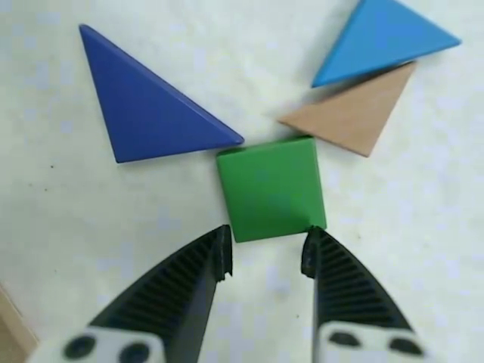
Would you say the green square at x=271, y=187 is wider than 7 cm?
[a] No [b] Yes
[a] No
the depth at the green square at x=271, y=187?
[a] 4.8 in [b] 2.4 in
[a] 4.8 in
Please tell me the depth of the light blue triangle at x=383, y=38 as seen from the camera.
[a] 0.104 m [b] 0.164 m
[a] 0.104 m
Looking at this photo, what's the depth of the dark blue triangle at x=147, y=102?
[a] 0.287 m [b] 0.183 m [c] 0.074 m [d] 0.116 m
[d] 0.116 m
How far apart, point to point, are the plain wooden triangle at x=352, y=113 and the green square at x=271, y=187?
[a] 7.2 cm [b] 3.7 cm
[b] 3.7 cm
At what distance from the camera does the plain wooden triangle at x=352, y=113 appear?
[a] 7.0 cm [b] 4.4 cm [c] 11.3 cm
[c] 11.3 cm
